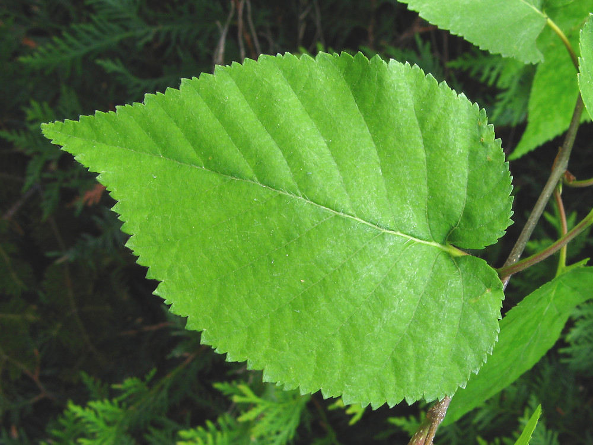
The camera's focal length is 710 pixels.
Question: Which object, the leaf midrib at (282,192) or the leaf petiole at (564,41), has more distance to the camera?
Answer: That's the leaf petiole.

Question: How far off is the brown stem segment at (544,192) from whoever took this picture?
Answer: About 158 millimeters.

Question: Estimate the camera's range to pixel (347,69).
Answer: Roughly 138 millimeters from the viewpoint.

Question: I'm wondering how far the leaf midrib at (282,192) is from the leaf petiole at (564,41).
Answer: About 86 millimeters apart.

